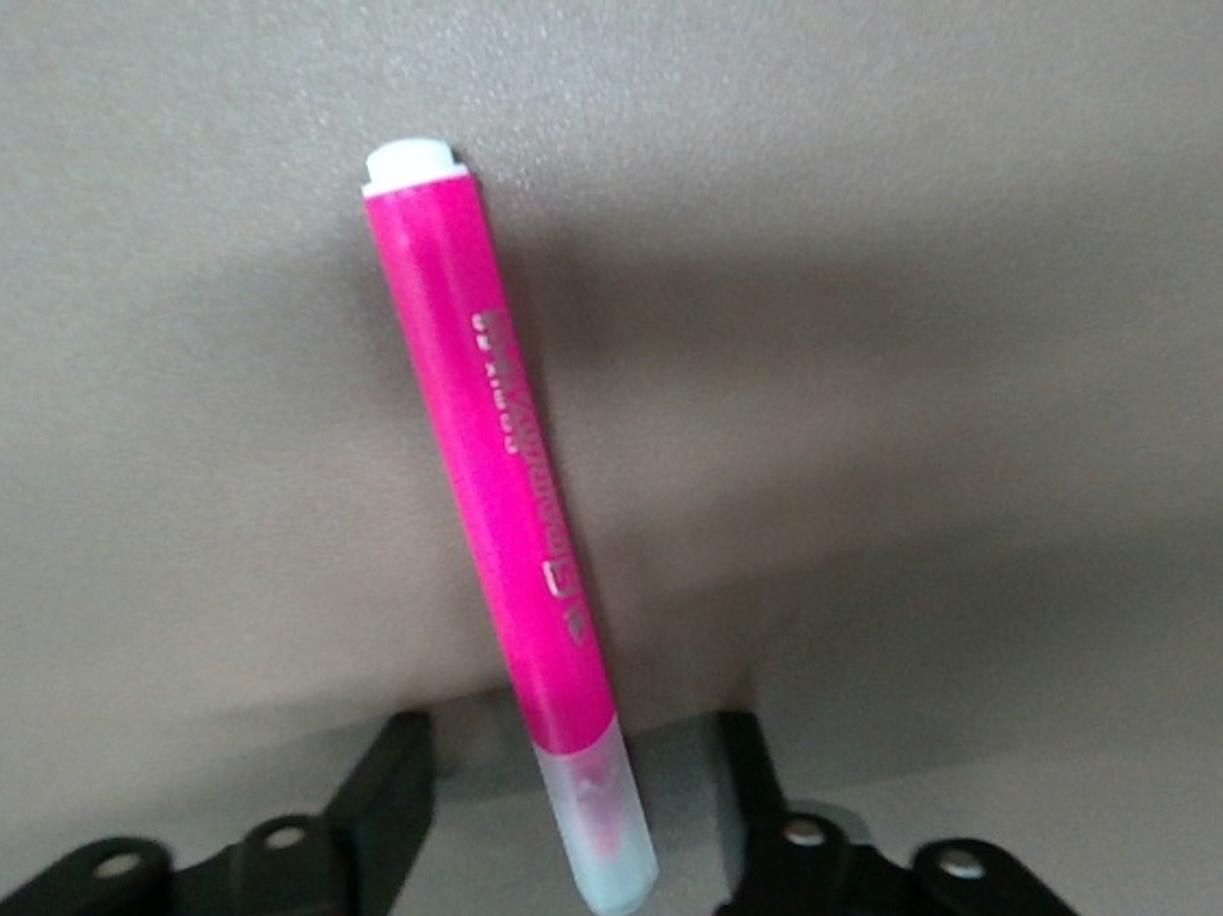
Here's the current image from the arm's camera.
breadth of the pink marker (millimeters): 15
lens-to-pink marker distance (millimeters): 115
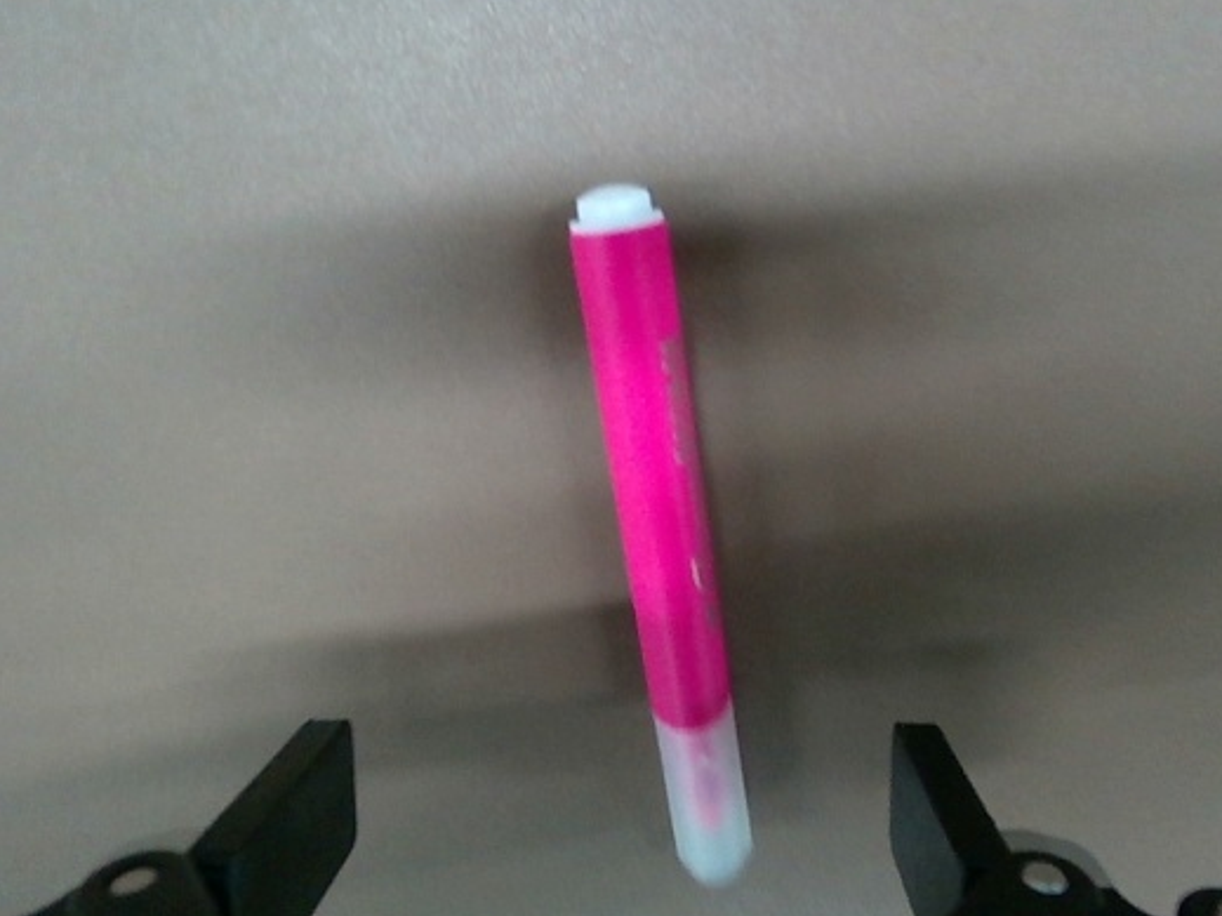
lens-to-pink marker distance (millimeters): 143
